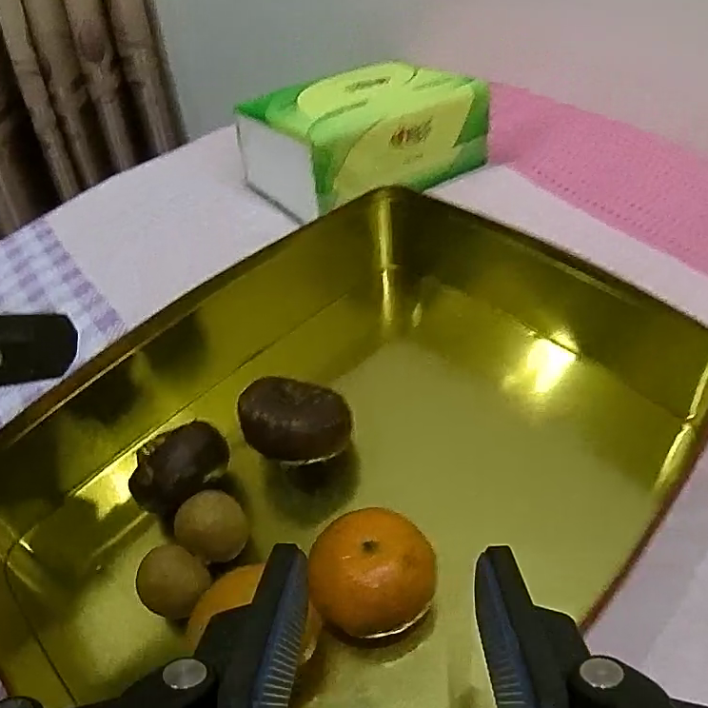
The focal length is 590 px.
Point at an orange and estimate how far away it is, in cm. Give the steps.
Pixel: (369, 563)
Endpoints: (372, 507), (372, 638)
Apparent size = 638 − 507 = 131 px
Physical size ≈ 3.8 cm
Distance from the camera = focal length × physical size ÷ apparent size = 590 × 3.8 ÷ 131 = 17.1 cm
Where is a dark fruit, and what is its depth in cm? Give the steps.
Pixel: (295, 422)
Endpoints: (238, 410), (352, 433)
Apparent size = √((352 − 238)² + (433 − 410)²) = 116 px
Physical size ≈ 4.0 cm
Distance from the camera = focal length × physical size ÷ apparent size = 590 × 4.0 ÷ 116 = 20.3 cm
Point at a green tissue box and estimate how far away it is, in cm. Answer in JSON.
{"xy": [322, 142], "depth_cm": 28.2}
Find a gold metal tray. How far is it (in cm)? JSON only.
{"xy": [533, 404], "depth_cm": 23.0}
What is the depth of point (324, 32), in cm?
60.2
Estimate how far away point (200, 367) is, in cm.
23.5
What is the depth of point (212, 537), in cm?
18.1
